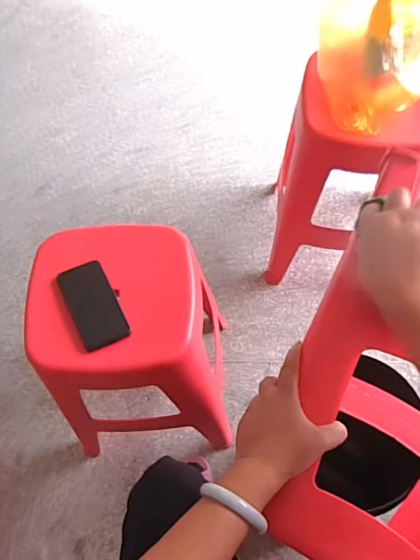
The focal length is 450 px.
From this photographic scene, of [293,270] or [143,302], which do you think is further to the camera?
[293,270]

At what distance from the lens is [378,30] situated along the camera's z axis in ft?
2.808

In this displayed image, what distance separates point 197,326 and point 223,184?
2.676ft

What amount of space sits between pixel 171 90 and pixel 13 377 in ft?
3.683

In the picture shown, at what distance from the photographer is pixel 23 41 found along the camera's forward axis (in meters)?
1.843

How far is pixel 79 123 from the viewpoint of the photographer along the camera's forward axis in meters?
1.669

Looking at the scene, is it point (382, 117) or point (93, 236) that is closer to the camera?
point (93, 236)

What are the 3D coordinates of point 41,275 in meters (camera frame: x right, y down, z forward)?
(-0.283, 0.008, 0.802)

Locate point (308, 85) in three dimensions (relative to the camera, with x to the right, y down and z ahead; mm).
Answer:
(205, -369, 990)

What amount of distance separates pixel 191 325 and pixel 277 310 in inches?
21.58

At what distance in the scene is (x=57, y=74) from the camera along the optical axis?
1.766 m

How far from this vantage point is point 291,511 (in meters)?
0.420

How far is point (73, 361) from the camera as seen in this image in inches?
28.07

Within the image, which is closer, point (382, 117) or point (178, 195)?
point (382, 117)

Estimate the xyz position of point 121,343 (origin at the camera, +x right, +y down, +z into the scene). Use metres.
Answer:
(-0.142, 0.115, 0.737)

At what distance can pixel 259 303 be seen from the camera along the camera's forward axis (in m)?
1.280

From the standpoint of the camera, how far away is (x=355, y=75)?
35.62 inches

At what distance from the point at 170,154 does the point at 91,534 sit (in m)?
1.164

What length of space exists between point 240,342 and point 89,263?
54.2 centimetres

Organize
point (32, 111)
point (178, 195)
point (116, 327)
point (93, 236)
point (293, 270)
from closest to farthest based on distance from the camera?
1. point (116, 327)
2. point (93, 236)
3. point (293, 270)
4. point (178, 195)
5. point (32, 111)

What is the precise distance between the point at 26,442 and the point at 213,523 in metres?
0.923

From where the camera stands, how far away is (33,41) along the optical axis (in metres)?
1.841

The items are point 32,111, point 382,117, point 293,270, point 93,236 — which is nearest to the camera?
point 93,236
